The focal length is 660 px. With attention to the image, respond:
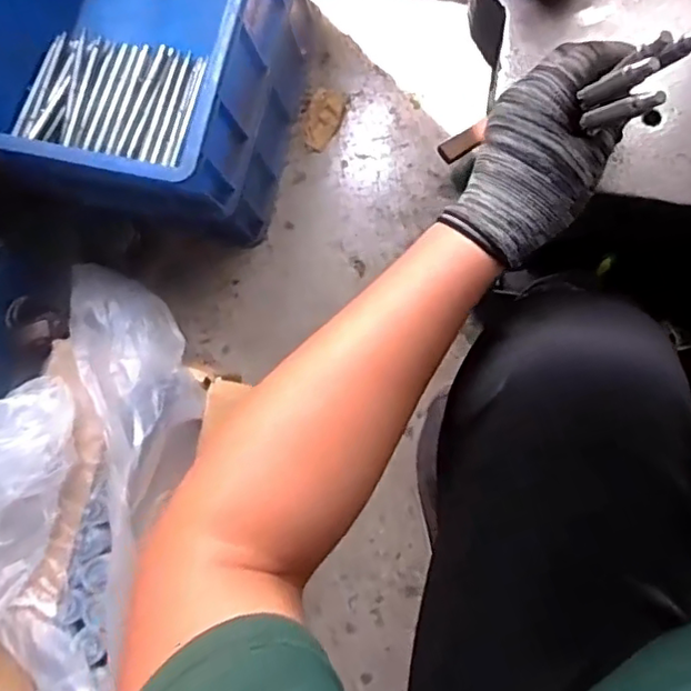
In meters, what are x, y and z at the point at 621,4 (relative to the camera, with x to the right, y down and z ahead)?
(0.213, -0.262, 0.458)

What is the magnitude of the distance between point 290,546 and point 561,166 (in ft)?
0.857

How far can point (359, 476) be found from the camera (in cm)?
39.8

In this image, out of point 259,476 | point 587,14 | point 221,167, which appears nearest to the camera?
point 259,476

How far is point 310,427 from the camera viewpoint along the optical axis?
1.249 feet

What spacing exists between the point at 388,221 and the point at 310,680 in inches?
26.85

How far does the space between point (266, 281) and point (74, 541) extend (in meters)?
0.367

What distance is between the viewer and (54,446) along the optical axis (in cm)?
76.4

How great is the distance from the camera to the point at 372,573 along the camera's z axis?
88.2 cm

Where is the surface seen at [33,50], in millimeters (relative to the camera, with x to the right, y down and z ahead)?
(-372, -357, 795)

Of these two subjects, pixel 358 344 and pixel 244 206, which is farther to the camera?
pixel 244 206

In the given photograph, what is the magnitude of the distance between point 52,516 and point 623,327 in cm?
65.5

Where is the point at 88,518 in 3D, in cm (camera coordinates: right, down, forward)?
(-28.0, 18.2, 81.7)

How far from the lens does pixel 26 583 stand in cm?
80.6

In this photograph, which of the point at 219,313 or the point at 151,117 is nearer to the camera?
the point at 151,117

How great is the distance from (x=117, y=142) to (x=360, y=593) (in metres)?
0.612

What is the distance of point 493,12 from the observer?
0.478m

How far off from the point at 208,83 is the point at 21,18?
280 millimetres

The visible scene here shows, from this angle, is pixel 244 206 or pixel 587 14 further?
pixel 244 206

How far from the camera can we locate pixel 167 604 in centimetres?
36.8

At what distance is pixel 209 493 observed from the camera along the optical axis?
14.89 inches

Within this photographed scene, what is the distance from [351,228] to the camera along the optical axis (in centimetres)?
92.1

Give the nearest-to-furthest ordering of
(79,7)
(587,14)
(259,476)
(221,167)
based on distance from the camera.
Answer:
(259,476), (587,14), (221,167), (79,7)
